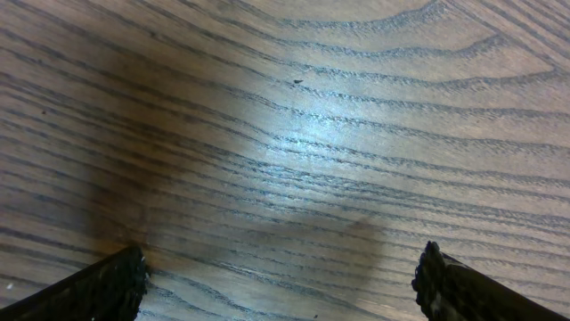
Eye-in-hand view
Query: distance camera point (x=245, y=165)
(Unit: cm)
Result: 10.2 centimetres
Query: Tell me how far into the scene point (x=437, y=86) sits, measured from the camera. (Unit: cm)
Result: 11.3 centimetres
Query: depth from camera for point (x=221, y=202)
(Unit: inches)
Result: 4.0 inches
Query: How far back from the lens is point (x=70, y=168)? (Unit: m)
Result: 0.091 metres
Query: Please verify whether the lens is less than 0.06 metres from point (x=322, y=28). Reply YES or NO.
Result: NO
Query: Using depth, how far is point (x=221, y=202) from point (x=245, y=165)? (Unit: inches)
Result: 0.6 inches
